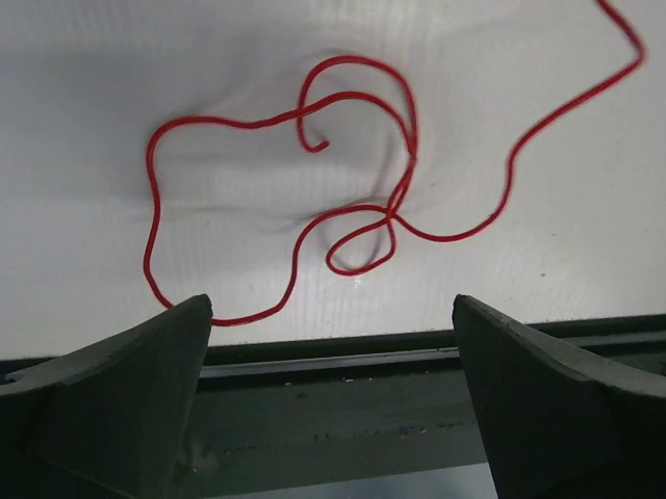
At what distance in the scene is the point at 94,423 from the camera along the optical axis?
0.08 m

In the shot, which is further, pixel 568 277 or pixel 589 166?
pixel 568 277

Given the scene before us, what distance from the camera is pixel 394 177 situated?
193 mm

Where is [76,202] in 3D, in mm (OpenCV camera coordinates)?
(-111, -25, 178)

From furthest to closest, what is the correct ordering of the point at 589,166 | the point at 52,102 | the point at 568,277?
the point at 568,277 → the point at 589,166 → the point at 52,102

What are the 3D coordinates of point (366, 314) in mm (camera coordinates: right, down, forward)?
(21, 33, 243)

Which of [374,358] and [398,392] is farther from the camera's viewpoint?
[398,392]

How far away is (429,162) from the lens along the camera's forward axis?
191 mm

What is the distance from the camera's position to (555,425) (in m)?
0.08

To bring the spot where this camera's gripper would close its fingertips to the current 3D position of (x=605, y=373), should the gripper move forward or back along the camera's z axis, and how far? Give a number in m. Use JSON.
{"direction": "back", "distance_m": 0.073}

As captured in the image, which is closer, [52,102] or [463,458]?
[52,102]

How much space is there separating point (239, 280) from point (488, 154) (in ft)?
0.46

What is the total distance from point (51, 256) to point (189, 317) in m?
0.11

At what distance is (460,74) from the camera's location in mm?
169

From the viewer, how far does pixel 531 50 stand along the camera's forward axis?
16.7cm

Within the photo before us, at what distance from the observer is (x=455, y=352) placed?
27.8 cm

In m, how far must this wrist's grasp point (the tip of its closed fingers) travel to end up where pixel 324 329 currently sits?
0.10

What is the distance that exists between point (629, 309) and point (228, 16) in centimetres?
30.0

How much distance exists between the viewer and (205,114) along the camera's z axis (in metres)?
0.16

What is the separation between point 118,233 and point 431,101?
153mm

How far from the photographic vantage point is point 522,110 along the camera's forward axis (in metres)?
0.18

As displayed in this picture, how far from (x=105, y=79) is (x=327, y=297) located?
0.14 m

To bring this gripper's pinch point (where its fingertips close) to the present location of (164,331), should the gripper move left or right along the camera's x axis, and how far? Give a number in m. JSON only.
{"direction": "left", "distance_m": 0.043}

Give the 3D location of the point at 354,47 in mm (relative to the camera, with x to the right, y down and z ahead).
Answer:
(9, -82, 157)

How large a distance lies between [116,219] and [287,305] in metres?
0.10

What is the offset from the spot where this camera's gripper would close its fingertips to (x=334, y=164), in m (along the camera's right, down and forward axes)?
(0.003, -0.060, 0.035)

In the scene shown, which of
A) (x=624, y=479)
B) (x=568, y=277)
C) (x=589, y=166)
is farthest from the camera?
(x=568, y=277)
